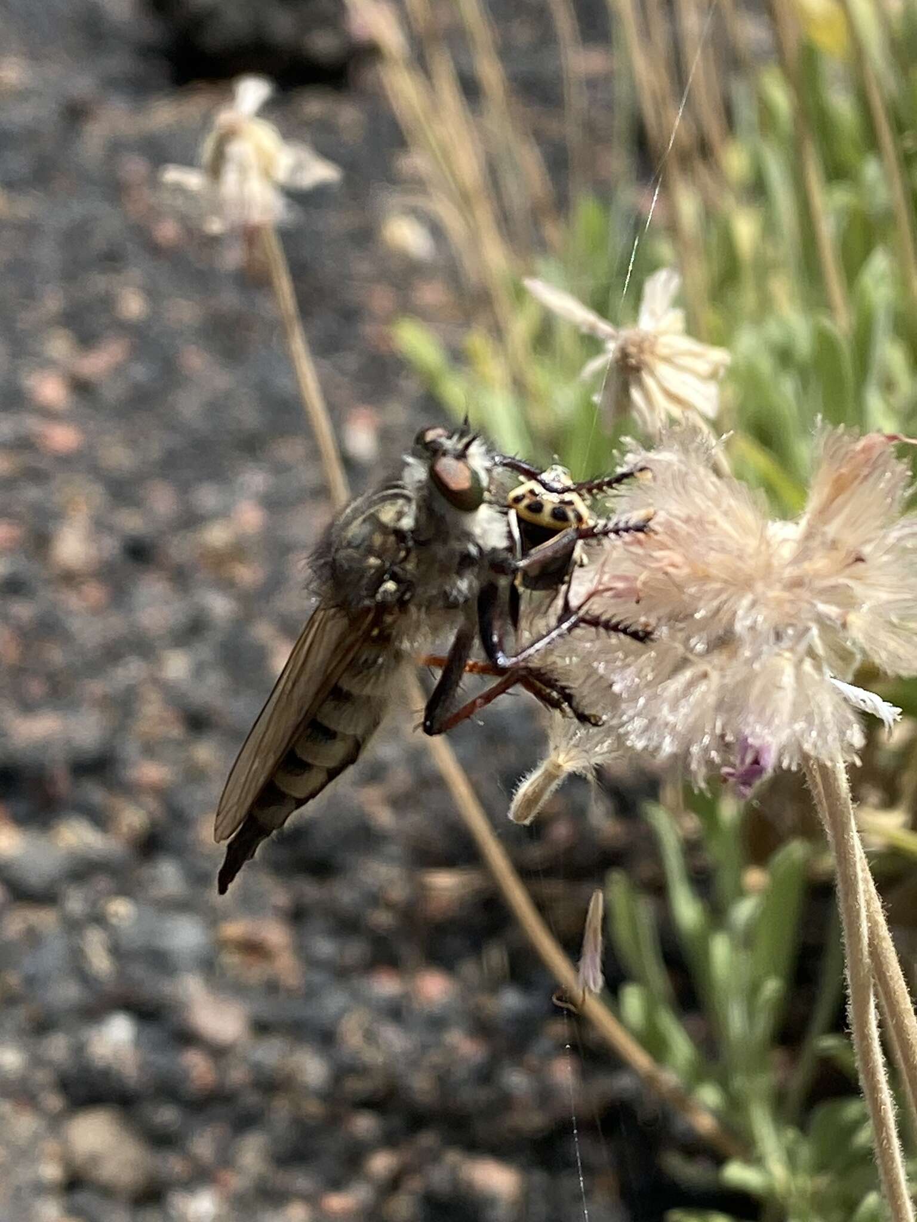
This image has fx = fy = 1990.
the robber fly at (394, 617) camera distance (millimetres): 105
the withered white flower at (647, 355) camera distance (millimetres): 107
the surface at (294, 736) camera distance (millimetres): 106
